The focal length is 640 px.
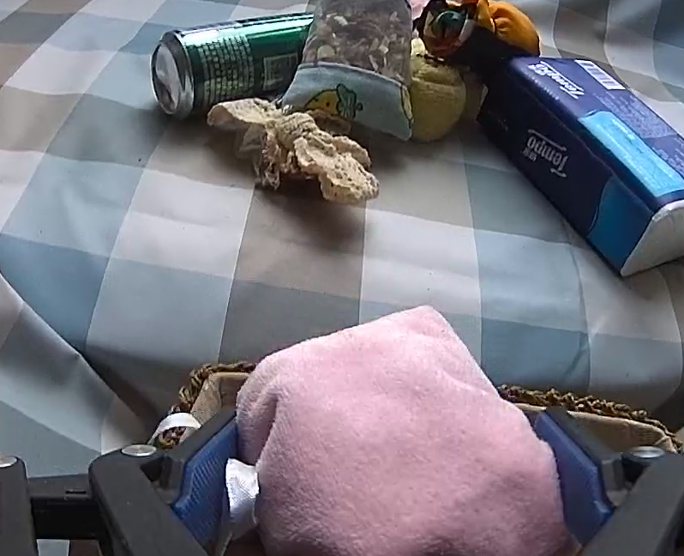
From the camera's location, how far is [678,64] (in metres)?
0.636

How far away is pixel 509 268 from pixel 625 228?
7.6 centimetres

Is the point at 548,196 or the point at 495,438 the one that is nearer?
the point at 495,438

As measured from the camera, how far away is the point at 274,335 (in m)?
0.304

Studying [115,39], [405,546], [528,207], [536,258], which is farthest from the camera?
[115,39]

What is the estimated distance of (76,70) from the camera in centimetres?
40.8

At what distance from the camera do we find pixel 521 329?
1.075 feet

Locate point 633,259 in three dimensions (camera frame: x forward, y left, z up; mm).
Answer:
(353, -173, 11)

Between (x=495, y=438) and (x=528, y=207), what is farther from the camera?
(x=528, y=207)

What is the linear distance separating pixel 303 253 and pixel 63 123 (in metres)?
0.179

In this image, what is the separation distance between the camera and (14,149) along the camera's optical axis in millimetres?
343

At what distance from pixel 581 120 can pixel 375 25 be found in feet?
0.463

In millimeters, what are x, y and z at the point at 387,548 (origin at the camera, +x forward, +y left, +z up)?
(110, -8, -50)

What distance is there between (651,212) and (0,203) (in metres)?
0.360

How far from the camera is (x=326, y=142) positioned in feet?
1.157

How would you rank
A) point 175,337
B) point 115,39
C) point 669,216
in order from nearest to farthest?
point 175,337, point 669,216, point 115,39

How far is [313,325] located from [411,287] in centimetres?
5.7

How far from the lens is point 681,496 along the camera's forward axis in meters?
0.081

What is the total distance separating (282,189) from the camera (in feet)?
1.183

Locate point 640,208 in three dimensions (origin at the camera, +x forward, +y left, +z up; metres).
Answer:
(0.334, -0.169, 0.039)

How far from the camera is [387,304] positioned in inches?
12.69

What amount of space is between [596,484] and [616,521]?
1.03 inches

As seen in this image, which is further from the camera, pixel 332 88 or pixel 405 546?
pixel 332 88
